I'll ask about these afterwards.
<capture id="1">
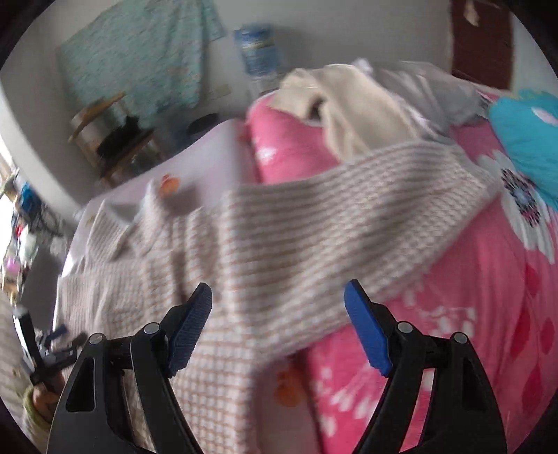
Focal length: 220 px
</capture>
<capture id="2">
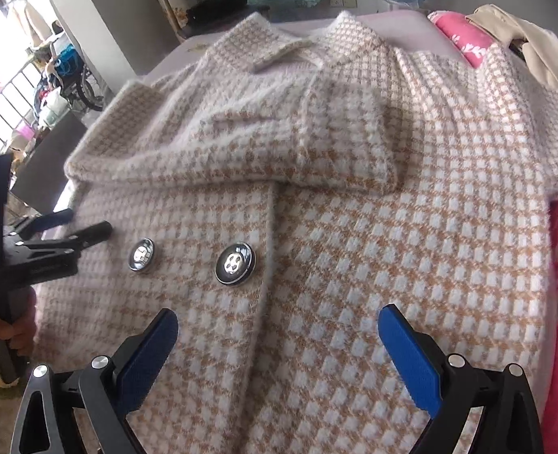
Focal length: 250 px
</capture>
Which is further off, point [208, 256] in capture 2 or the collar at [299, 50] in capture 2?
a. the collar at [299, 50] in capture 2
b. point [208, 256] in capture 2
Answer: a. the collar at [299, 50] in capture 2
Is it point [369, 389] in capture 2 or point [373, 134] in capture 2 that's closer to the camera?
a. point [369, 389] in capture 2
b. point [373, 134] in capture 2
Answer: a. point [369, 389] in capture 2
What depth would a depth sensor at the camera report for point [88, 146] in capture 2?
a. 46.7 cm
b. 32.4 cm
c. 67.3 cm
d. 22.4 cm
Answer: d. 22.4 cm
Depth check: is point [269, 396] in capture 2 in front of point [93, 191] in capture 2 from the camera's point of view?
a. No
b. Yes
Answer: b. Yes
